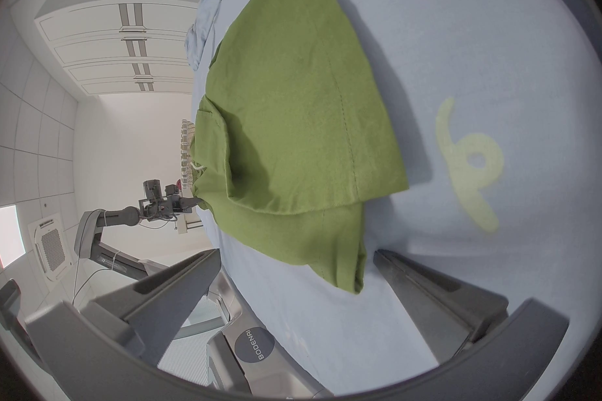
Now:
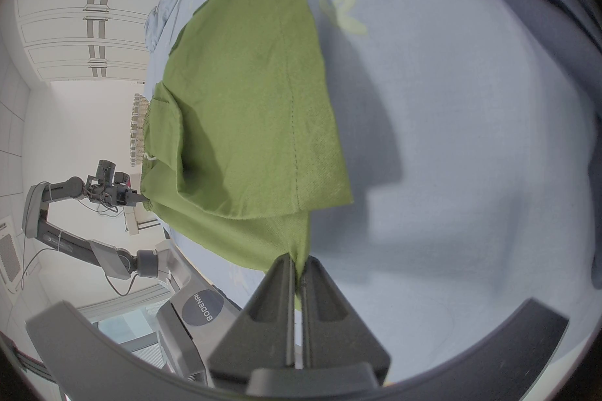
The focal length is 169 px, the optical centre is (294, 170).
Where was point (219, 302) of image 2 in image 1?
[270, 342]
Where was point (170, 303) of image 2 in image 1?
[223, 335]
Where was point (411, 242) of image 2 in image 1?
moved
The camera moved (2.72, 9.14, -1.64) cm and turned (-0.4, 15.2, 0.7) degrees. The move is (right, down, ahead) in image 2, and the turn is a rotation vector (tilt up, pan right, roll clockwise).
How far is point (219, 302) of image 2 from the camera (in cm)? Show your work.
Same point in image 1: (270, 342)
Lens distortion: too large to triangulate
Estimated depth ≈ 22.0 cm
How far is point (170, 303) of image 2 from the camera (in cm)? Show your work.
Same point in image 1: (223, 335)
Lens distortion: too large to triangulate
Estimated depth ≈ 21.1 cm
